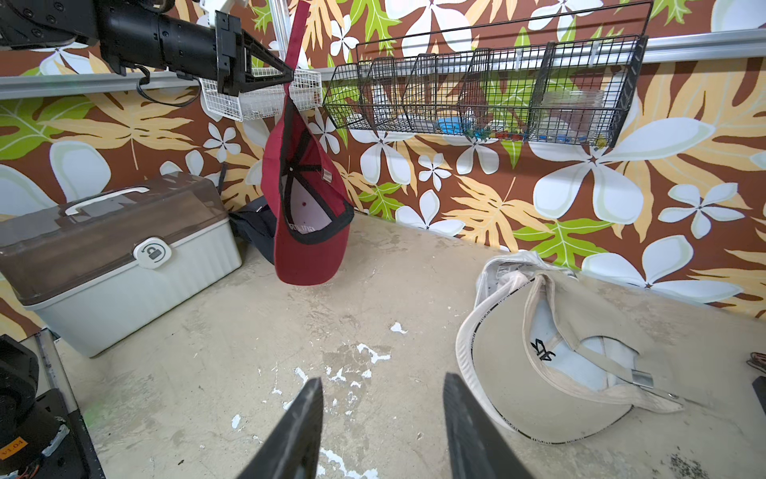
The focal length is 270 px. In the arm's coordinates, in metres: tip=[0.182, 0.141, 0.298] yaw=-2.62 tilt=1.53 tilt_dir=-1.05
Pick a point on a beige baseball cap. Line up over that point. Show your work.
Beige baseball cap: at (567, 363)
Where the gripper would land: below the image
Offset right in the image ≈ 0.247 m
Offset up in the image ≈ 0.199 m
Image right, in the arm's axes = (cos(yaw), sin(yaw)) = (cos(-2.62), sin(-2.62)) = (-0.867, -0.498)
Image up, in the arm's axes = (-sin(yaw), cos(yaw)) = (0.498, -0.867)
Move = offset right × image right + offset up × image up = 0.247 × (-0.867, -0.498) + 0.199 × (0.498, -0.867) = (-0.115, -0.296) m
Target = tip + move = (0.182, 0.141) + (-0.115, -0.296) = (0.067, -0.155) m
Length of the move = √((-0.115)² + (-0.296)²) = 0.318 m
Lined up to begin with (within 0.02 m)? 0.318 ≥ 0.02, so no
